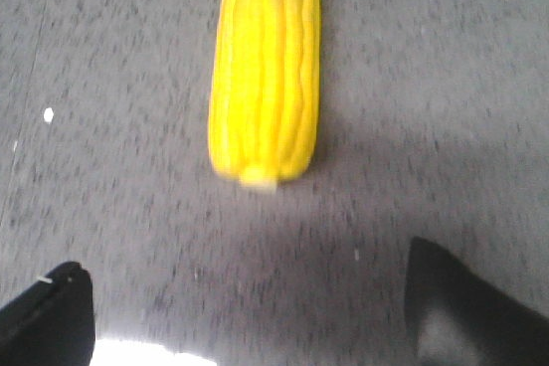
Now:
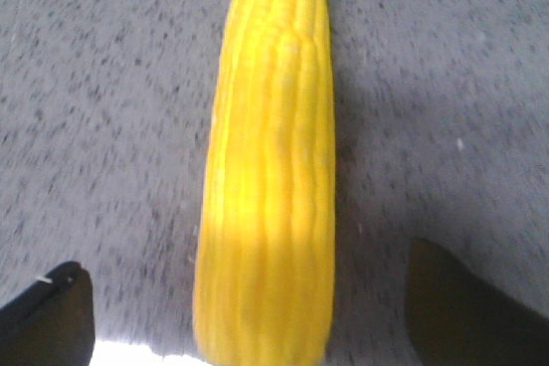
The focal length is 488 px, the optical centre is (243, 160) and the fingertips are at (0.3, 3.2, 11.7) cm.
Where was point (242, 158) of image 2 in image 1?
[246, 12]
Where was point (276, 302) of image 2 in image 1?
[273, 110]
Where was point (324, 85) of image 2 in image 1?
out of view
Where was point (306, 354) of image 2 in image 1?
[296, 151]
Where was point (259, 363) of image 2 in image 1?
[259, 154]
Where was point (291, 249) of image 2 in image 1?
[284, 75]
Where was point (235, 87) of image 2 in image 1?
out of view
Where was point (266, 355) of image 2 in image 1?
[265, 145]
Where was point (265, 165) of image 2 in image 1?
[264, 15]
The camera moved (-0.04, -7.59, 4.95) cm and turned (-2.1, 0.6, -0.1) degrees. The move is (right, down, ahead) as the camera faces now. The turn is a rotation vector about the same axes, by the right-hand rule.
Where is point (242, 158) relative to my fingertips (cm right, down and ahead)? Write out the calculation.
Same point in image 1: (246, 12)
Lens distortion: small
Without the rotation = (246, 12) rotated by (2.1, -0.6, 0.1) degrees = (241, -8)
Disparity in y = -8 - 158 = -166 px
Pixels from centre = -8 - 160 = -168 px
Depth = (focal length · move down - pixels from centre · move ahead) / disparity = (488 · (-7.59) - (-168) · 4.95) / (-166) = (-3703.92 - (-831.6)) / (-166) = -2872.32 / (-166) = 17.3 cm
Right of the camera = (x - centre x) · depth / focal length = (242 - 243) · 17.3 / 488 = 0.0 cm
Down from the camera = (y - centre y) · depth / focal length = (158 - 160) · 17.3 / 488 = -0.1 cm
From the fingertips = (right, down, depth) - fingertips = (0.0, -0.1, 17.3) - (0.3, 3.2, 11.7) = (-0.3, -3.3, 5.6) cm
Would closing now pinch that exact spot? no
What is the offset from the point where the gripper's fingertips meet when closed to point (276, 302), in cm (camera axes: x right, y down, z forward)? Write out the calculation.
Same point in image 1: (273, 110)
Lens distortion: small
Without the rotation = (273, 110) rotated by (2.1, -0.6, 0.1) degrees = (268, 92)
Disparity in y = 92 - 302 = -210 px
Pixels from centre = 92 - 160 = -68 px
Depth = (focal length · move down - pixels from centre · move ahead) / disparity = (488 · (-7.59) - (-68) · 4.95) / (-210) = (-3703.92 - (-336.6)) / (-210) = -3367.32 / (-210) = 16.0 cm
Right of the camera = (x - centre x) · depth / focal length = (276 - 243) · 16.0 / 488 = 1.1 cm
Down from the camera = (y - centre y) · depth / focal length = (302 - 160) · 16.0 / 488 = 4.7 cm
From the fingertips = (right, down, depth) - fingertips = (1.1, 4.7, 16.0) - (0.3, 3.2, 11.7) = (0.8, 1.5, 4.3) cm
Would closing now pinch that exact spot? no
